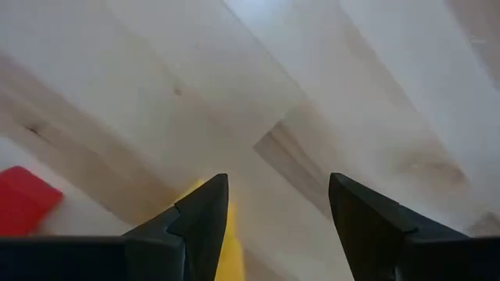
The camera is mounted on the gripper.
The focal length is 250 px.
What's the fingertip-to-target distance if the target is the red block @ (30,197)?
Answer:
13.3 cm
